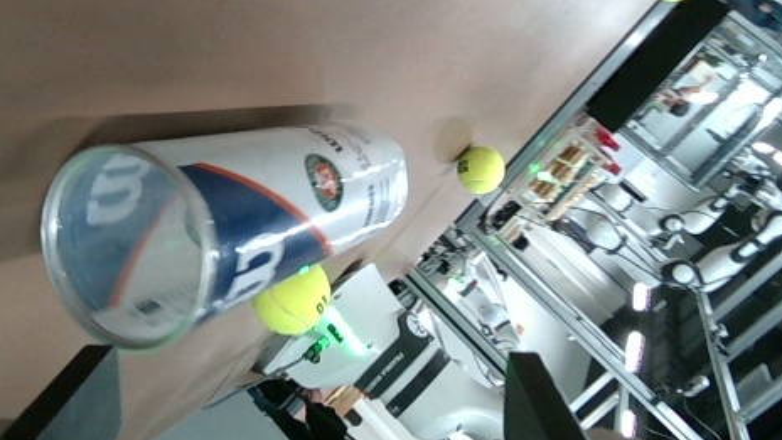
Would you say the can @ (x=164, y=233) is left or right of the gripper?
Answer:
left
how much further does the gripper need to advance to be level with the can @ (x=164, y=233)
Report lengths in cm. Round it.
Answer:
9
